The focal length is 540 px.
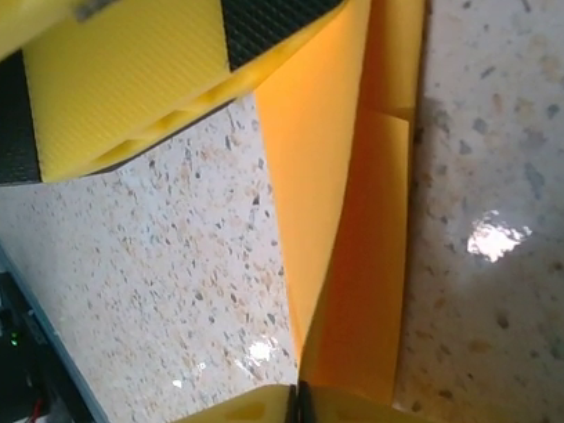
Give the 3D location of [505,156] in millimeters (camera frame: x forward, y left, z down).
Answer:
(69, -29, -7)

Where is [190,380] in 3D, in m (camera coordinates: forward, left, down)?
(0.179, 0.030, 0.056)

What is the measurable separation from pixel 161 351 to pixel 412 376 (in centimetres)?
12.4

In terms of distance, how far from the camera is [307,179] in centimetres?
9.2

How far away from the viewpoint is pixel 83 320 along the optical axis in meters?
0.28

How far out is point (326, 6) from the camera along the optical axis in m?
0.08

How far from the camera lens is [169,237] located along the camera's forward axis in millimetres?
164

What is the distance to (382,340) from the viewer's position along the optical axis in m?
0.09

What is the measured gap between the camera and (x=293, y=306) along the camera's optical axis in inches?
4.39

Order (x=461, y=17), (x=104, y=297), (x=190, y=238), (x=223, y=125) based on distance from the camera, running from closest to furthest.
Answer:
(x=461, y=17)
(x=223, y=125)
(x=190, y=238)
(x=104, y=297)

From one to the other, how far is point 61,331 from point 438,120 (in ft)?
1.04

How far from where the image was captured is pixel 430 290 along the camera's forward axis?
3.35 inches

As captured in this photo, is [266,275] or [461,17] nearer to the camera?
[461,17]

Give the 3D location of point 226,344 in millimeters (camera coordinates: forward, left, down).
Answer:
(150, 15, 37)

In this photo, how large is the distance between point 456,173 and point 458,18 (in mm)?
21

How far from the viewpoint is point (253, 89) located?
0.346ft

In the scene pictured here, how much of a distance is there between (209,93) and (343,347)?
0.05m

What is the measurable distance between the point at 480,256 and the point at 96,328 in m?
0.23

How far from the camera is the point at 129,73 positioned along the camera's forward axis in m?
0.09

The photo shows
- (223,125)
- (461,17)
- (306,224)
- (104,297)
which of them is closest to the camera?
(461,17)

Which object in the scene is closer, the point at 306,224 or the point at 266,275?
the point at 306,224

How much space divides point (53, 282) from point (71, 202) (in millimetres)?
96
